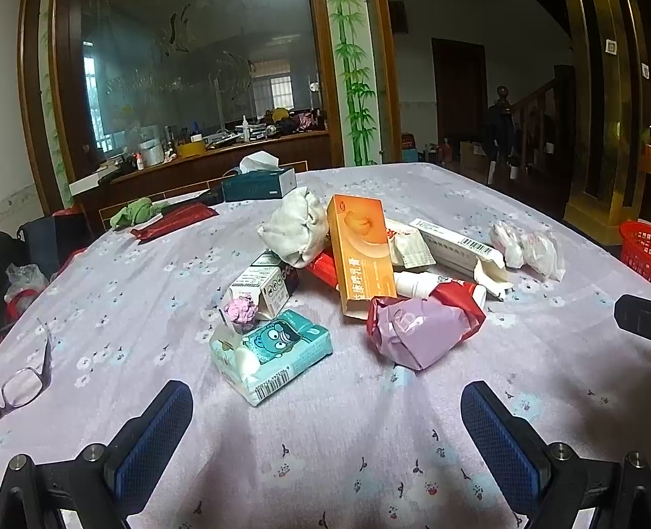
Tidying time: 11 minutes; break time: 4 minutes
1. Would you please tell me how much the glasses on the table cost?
I can't tell what the glasses cost, since a photo doesn't show their price.
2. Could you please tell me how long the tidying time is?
11 minutes
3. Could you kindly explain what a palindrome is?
A palindrome is a word or phrase that reads the same forwards and backwards, such as "level".
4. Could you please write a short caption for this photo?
Small boxes, packets and crumpled wrappers sit in a pile on a cloth-covered table, with two gripper fingers in front.
5. How far is the crumpled purple-and-red wrapper seen at (420, 327) from me, looking through this camera?
~7.2 inches
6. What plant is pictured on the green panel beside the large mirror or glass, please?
Bamboo
7. At what distance from the camera does the orange carton seen at (360, 251) appear?
~9.9 inches
